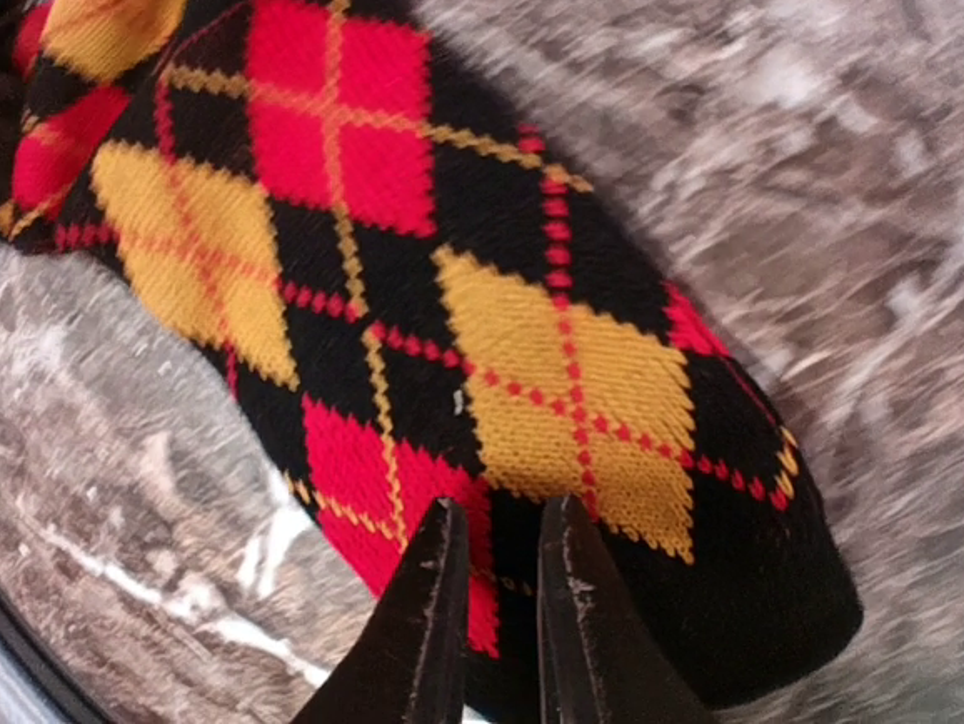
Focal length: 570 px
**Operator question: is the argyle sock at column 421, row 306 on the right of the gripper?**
No

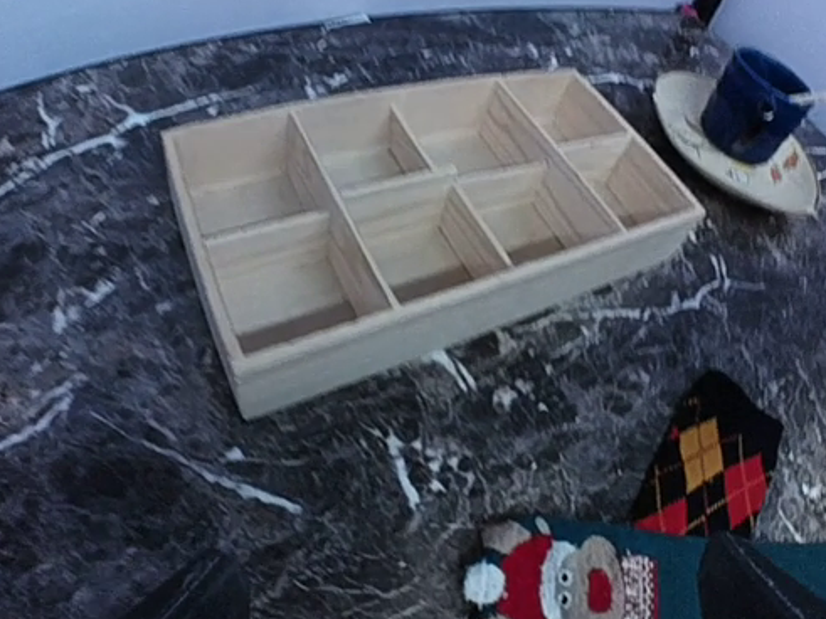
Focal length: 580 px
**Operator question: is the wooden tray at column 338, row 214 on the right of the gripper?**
No

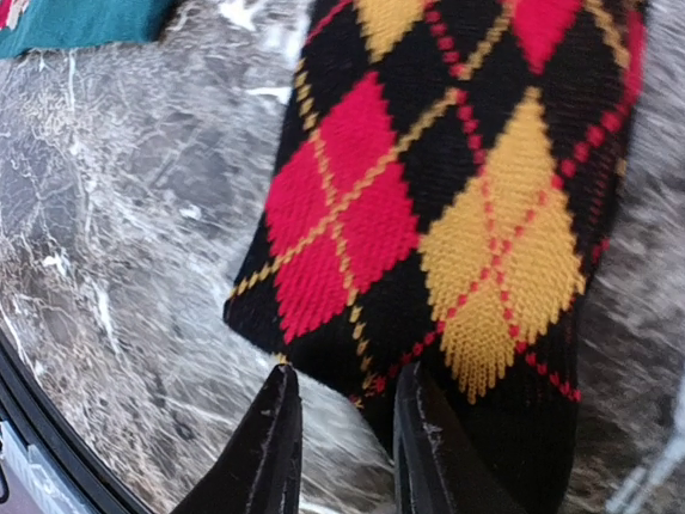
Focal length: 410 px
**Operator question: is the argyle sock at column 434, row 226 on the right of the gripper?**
Yes

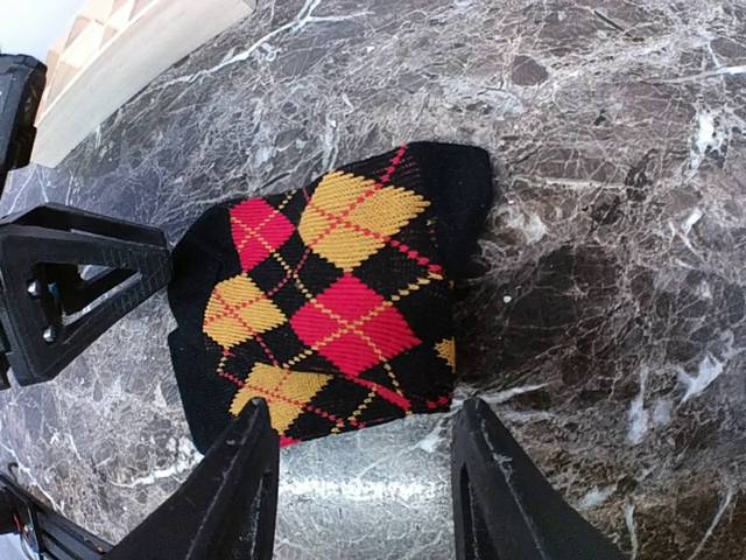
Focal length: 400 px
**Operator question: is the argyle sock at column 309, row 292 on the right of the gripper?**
No

